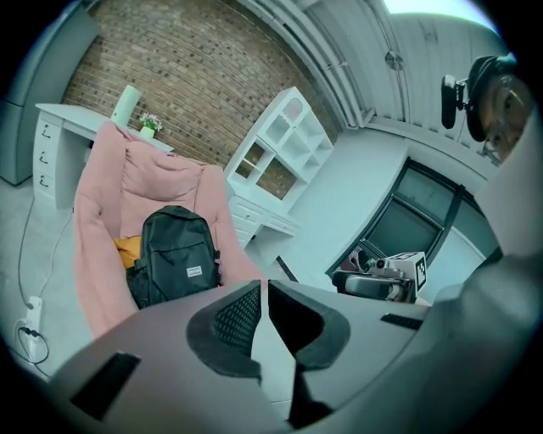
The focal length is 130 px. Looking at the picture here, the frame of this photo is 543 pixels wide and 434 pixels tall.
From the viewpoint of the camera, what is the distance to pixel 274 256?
1.748 m

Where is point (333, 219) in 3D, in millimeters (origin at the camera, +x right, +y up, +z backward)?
(870, -35, -1624)

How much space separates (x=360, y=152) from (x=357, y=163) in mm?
215

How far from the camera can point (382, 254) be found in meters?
1.310

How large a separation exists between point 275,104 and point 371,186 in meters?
1.495

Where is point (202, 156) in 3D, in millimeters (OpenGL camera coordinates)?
(-711, 639, -1194)

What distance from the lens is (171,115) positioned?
0.831 meters

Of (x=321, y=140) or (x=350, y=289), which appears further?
(x=321, y=140)

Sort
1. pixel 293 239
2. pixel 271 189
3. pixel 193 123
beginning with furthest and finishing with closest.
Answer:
pixel 271 189 > pixel 293 239 > pixel 193 123

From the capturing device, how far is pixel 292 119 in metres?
1.110

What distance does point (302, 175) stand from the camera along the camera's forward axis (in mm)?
1618

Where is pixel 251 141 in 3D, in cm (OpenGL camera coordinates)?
(-16.7, 69.5, -108.6)

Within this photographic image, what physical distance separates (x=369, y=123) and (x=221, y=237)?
2.568 meters

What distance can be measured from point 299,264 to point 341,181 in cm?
135.4

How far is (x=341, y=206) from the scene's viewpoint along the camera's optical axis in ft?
5.232

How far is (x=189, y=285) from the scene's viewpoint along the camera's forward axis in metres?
0.357

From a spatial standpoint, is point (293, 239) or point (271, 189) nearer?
point (293, 239)

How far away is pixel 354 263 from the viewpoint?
5.036 feet

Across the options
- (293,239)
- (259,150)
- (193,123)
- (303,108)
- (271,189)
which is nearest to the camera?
(193,123)

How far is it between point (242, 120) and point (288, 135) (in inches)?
20.81

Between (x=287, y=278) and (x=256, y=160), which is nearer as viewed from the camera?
(x=256, y=160)

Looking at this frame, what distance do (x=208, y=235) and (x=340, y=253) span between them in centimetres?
161.9

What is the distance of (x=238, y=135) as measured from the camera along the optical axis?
49.08 inches
